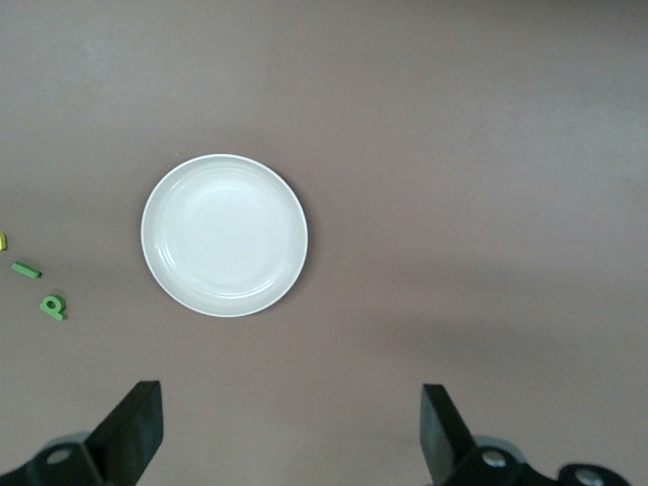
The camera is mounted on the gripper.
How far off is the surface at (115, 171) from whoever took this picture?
Around 53.3 centimeters
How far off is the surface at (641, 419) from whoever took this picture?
Around 60.9 centimeters
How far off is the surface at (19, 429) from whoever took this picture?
Around 60.2 centimeters
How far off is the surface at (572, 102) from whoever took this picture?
Around 52.3 centimeters
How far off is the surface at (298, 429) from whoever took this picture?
Around 60.8 centimeters
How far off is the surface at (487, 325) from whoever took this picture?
Around 57.9 centimeters
